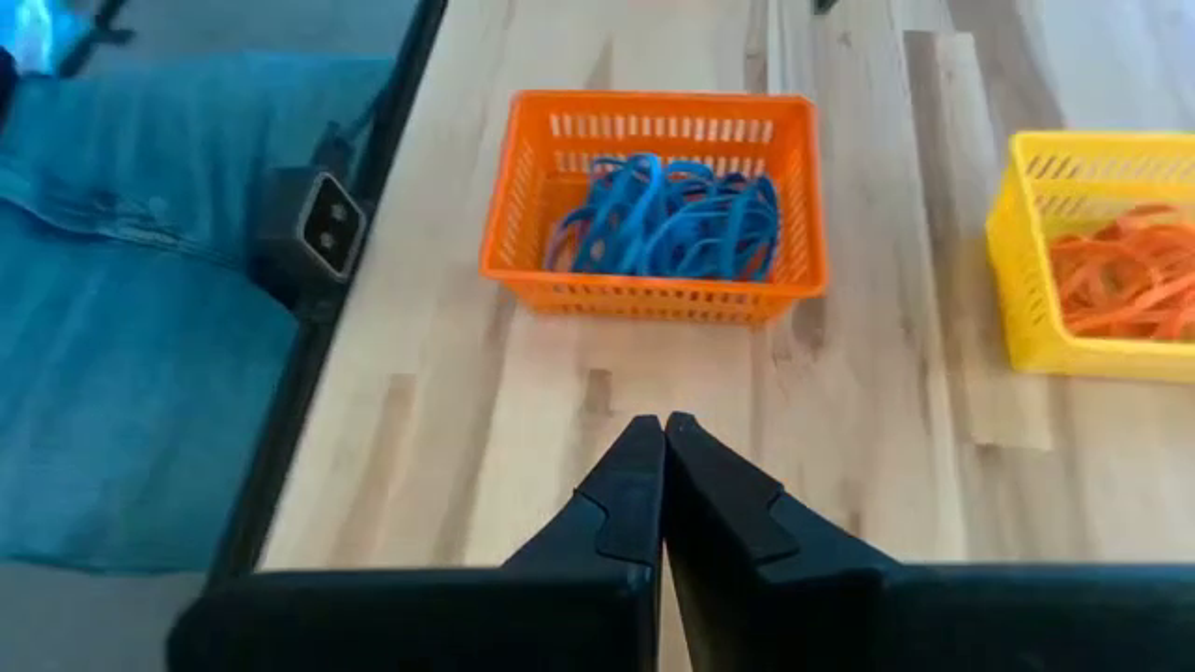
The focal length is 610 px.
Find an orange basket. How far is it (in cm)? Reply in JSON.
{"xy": [749, 133], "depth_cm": 31.7}
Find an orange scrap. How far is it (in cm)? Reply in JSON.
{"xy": [1123, 267], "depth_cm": 29.0}
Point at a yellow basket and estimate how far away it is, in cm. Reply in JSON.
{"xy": [1080, 176], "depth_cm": 29.8}
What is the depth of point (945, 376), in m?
0.296
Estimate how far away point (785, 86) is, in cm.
38.0
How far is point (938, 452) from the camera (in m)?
0.281
